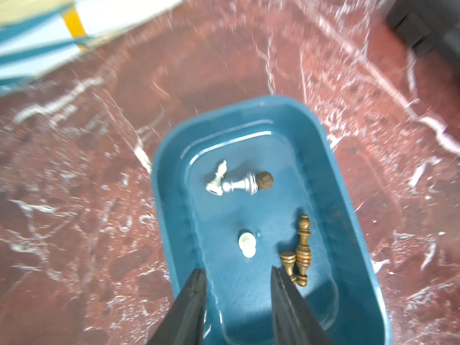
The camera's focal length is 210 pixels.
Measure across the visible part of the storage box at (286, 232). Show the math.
Real size ≈ 16.7 cm
Edge pixels: (168, 267), (354, 212)
Size in the image = √((354 − 168)² + (267 − 212)²) = 194 px
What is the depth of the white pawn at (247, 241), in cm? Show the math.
Real size ≈ 2.6 cm
Edge pixels: (247, 232), (247, 257)
Size in the image = 257 − 232 = 25 px
Distance from the camera = focal length × real size ÷ size in the image = 210 × 2.6 ÷ 25 = 21.8 cm
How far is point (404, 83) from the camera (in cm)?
26.8
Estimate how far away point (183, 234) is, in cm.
21.2
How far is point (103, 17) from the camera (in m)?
0.277
